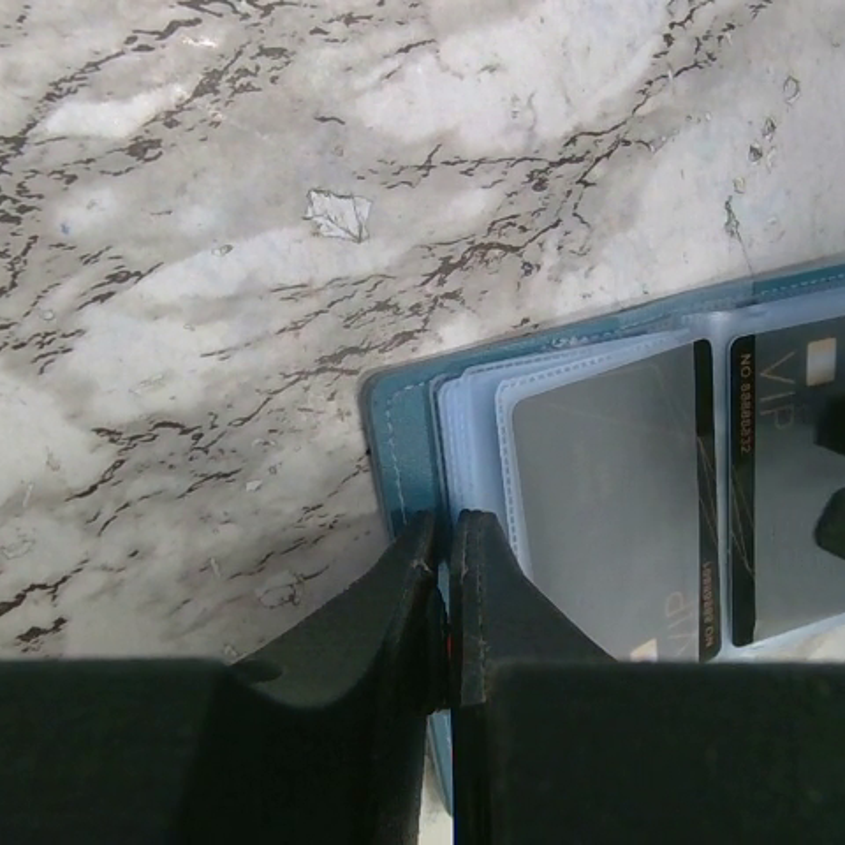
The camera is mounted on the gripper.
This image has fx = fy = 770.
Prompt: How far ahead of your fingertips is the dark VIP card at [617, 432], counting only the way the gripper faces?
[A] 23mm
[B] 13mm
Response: [A] 23mm

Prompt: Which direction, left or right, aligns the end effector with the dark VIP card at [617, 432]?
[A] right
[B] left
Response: [A] right

